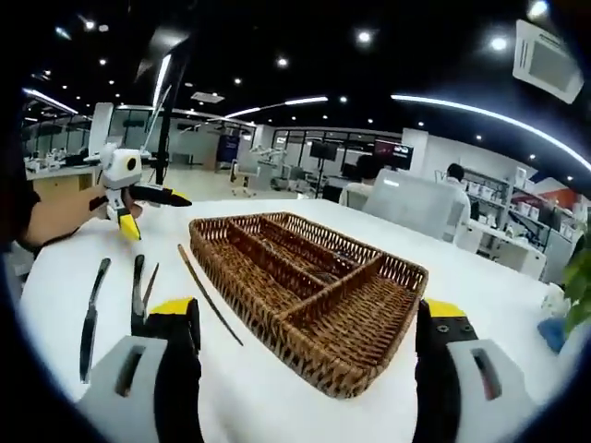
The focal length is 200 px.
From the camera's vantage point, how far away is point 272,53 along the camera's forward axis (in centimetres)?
256.4

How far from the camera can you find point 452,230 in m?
1.614

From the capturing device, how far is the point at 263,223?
0.420 metres

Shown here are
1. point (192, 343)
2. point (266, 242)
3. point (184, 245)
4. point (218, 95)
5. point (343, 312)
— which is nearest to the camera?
point (192, 343)

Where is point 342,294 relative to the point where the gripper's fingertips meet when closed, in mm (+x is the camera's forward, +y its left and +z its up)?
(112, -37, -52)

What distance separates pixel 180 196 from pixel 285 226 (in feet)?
0.852

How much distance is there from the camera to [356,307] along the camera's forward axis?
0.778 feet

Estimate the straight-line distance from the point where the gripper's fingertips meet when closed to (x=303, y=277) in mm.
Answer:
111

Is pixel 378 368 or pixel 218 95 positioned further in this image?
pixel 218 95

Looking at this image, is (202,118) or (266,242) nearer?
(266,242)

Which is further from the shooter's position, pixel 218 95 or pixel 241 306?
pixel 218 95

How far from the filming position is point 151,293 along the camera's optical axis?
0.584ft

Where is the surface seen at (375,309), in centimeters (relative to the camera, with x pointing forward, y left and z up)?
(23.7, -9.7, -13.3)

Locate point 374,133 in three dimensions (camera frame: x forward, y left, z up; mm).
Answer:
(4997, -1964, 2313)

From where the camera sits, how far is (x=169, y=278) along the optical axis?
21.9 centimetres

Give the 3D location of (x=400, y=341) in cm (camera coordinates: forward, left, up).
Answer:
(13.0, -8.3, -11.2)

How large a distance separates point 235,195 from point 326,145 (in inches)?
89.07

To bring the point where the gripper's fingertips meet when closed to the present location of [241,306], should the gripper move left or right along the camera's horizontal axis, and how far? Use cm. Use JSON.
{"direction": "left", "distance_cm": 8.0}

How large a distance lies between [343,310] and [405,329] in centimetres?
9.6

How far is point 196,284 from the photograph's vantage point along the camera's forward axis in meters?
0.228

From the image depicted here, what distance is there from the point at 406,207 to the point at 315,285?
0.832 metres

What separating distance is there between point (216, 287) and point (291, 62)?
3919 mm

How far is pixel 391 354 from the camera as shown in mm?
114

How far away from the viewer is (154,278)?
205 mm

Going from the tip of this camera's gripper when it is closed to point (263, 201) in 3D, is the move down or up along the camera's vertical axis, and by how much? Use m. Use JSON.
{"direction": "up", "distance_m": 0.105}

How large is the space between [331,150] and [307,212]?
3798mm

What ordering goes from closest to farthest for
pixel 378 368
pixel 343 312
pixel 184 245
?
1. pixel 378 368
2. pixel 343 312
3. pixel 184 245
